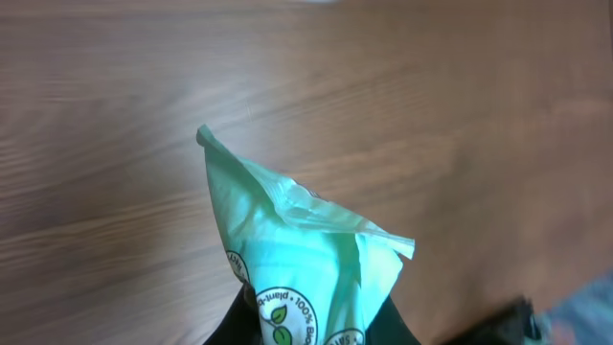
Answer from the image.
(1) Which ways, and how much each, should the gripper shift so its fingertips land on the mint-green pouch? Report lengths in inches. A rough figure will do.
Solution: Right by 0in, up by 1in and back by 1in.
